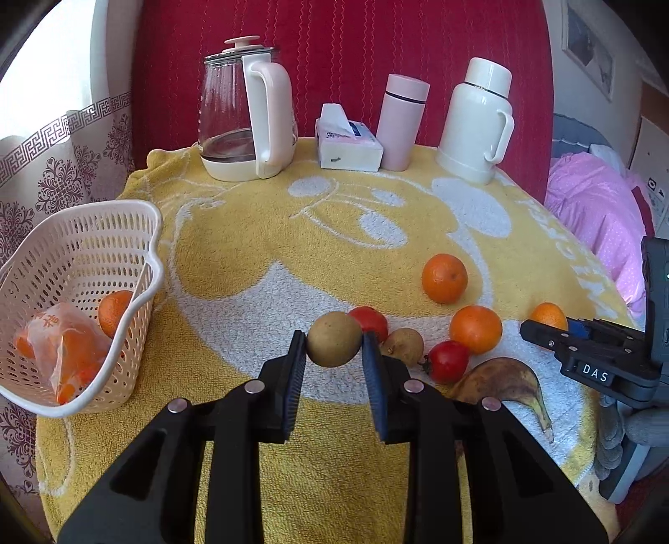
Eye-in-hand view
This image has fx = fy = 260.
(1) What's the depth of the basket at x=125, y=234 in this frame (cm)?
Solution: 16.0 cm or so.
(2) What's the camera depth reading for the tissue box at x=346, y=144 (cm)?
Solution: The depth is 33.5 cm.
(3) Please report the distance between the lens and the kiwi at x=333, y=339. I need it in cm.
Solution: Close to 11.2 cm.
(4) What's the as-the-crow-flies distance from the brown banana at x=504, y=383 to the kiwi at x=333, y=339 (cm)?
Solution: About 11.8 cm apart.
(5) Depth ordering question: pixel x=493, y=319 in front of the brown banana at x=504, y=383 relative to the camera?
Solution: No.
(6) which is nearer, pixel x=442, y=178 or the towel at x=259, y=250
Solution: The towel at x=259, y=250 is closer to the camera.
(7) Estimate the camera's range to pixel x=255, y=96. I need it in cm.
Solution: 24.1 cm.
